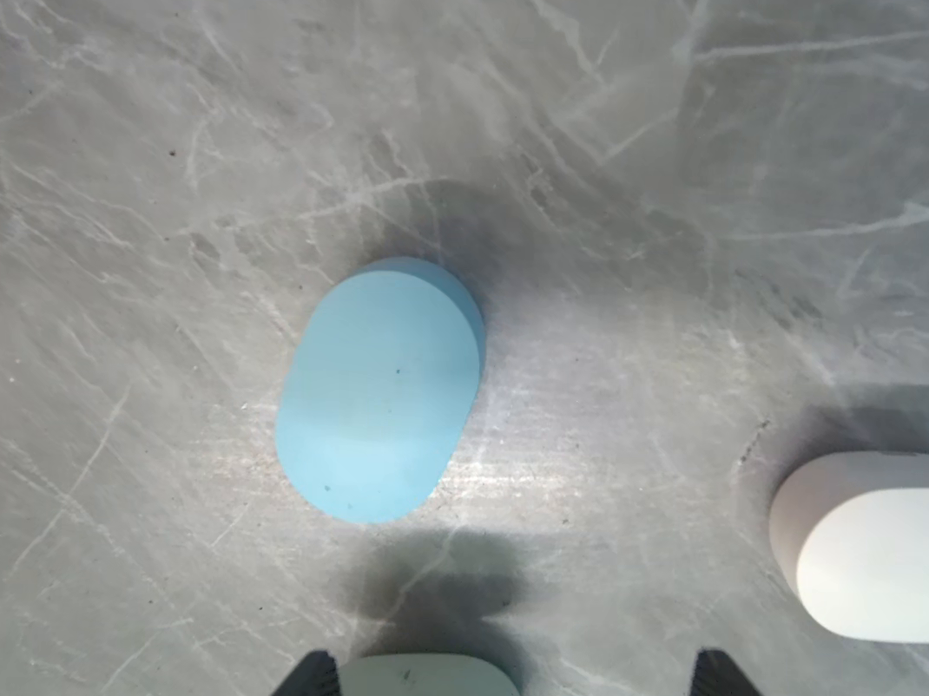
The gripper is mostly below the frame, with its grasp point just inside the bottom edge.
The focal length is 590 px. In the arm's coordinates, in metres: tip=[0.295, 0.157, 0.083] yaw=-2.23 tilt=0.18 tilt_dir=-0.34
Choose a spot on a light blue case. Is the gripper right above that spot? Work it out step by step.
Light blue case: at (379, 391)
Going straight down, the gripper lands at: (523, 463)
Offset right in the picture ≈ -0.030 m
Offset up in the picture ≈ 0.030 m
Picture right, in the arm's axes = (cos(yaw), sin(yaw)) = (cos(-2.23), sin(-2.23)) = (-0.612, -0.790)
Picture up, in the arm's axes = (-sin(yaw), cos(yaw)) = (0.790, -0.612)
Move = offset right × picture right + offset up × picture up = -0.030 × (-0.612, -0.790) + 0.030 × (0.790, -0.612) = (0.042, 0.005) m
Target = tip + move = (0.295, 0.157) + (0.042, 0.005) = (0.337, 0.162) m
Length of the move = √(0.042² + 0.005²) = 0.042 m
Lined up (within 0.02 m)? 0.042 ≥ 0.02, so no
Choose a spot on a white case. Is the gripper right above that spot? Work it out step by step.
White case: at (913, 556)
Going straight down, the gripper lands at: (523, 463)
Offset right in the picture ≈ 0.092 m
Offset up in the picture ≈ -0.008 m
Picture right, in the arm's axes = (cos(yaw), sin(yaw)) = (cos(-2.23), sin(-2.23)) = (-0.612, -0.790)
Picture up, in the arm's axes = (-sin(yaw), cos(yaw)) = (0.790, -0.612)
Move = offset right × picture right + offset up × picture up = 0.092 × (-0.612, -0.790) + (-0.008) × (0.790, -0.612) = (-0.063, -0.068) m
Target = tip + move = (0.295, 0.157) + (-0.063, -0.068) = (0.232, 0.089) m
Length of the move = √((-0.063)² + (-0.068)²) = 0.093 m
Lined up (within 0.02 m)? 0.093 ≥ 0.02, so no
